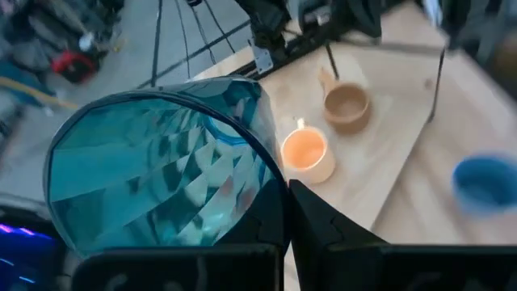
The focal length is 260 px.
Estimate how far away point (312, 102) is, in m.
0.688
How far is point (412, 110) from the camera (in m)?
0.509
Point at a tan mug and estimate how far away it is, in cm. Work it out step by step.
Position in the image: (308, 156)
Endpoints: (285, 139), (332, 171)
Span in the image = √((332 - 285)² + (171 - 139)²) = 57 px
Real span ≈ 11.0 cm
Depth = focal length · real span / span in the image = 260 · 11.0 / 57 = 50.2 cm
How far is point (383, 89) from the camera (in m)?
0.607
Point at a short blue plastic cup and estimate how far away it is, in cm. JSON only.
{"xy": [485, 173], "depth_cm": 40.1}
